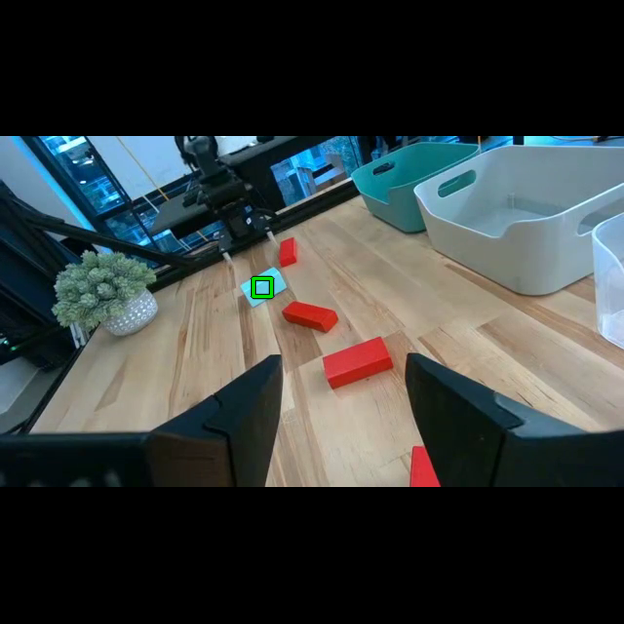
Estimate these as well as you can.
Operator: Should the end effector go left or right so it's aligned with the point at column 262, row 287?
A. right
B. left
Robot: B. left
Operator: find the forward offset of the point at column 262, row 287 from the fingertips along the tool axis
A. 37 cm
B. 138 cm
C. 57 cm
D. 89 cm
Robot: A. 37 cm
